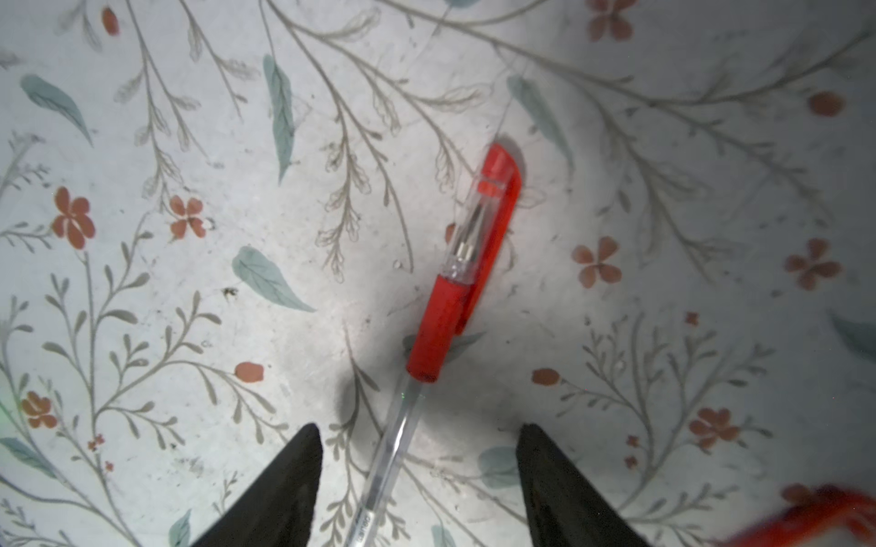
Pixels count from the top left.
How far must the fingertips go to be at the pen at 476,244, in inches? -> 2.3 in
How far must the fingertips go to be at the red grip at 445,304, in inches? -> 1.7 in
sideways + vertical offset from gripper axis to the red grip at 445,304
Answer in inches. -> right 0.2 in, then up 1.6 in
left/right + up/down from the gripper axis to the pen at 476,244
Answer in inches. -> right 0.6 in, then up 2.1 in
